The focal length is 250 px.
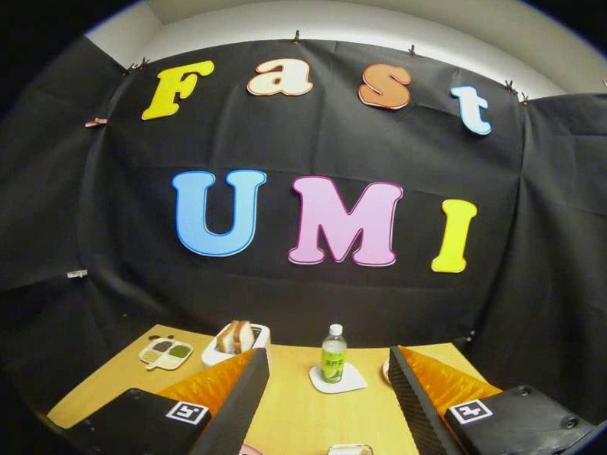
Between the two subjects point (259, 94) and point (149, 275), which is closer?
point (259, 94)

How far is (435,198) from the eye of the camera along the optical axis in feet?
2.41

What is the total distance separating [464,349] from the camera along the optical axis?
809 mm

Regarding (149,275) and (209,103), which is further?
(149,275)

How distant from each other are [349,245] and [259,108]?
585 mm

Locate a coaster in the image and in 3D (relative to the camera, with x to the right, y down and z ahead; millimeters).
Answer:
(354, 380), at (124, 465, 540)

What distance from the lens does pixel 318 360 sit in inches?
26.56

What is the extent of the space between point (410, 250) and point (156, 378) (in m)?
0.91

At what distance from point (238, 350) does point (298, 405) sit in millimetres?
217

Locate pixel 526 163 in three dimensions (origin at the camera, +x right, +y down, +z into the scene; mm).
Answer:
(885, -344, 690)

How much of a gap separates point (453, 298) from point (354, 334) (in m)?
0.40

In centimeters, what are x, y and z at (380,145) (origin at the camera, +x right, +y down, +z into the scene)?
(23.2, -30.0, 72.3)

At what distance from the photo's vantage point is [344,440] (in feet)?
1.05

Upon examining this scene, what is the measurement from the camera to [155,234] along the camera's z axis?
0.78 m

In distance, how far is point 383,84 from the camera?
700 millimetres

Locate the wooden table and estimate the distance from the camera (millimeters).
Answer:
[298, 427], 373 millimeters

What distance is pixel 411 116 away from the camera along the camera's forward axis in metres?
0.71

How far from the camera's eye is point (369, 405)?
43.6 centimetres
